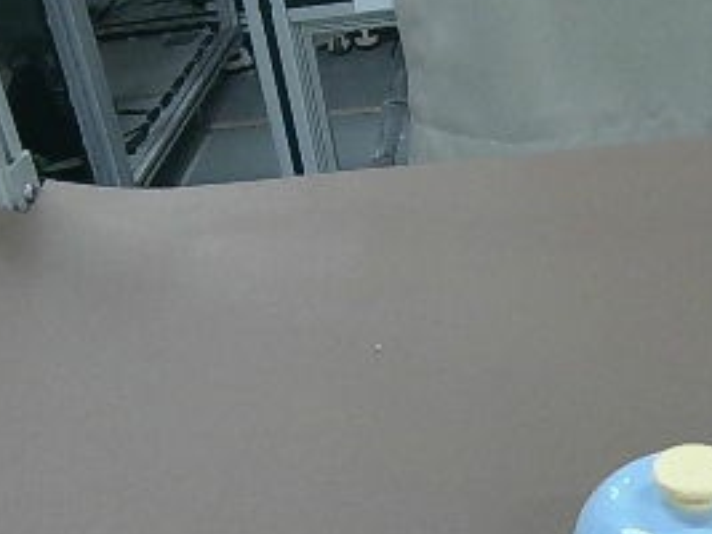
A string stretched from the surface at (652, 92) to the surface at (644, 97) would measure 1 cm.
The surface at (652, 92) sits deeper in the scene than the surface at (542, 452), by 76 cm.
The surface at (57, 204) has a depth from the camera of 63 cm.
The z-distance from the camera to the surface at (233, 513) is 39 cm.
The Euclidean distance from the surface at (233, 513) to the surface at (57, 204) measures 29 cm.
Relative to the camera, the surface at (540, 118) sits at a depth of 116 cm.
